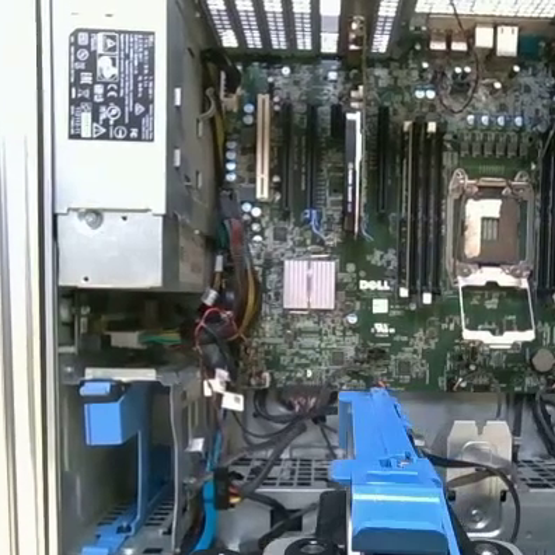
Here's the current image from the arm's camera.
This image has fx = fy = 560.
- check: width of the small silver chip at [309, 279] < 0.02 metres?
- no
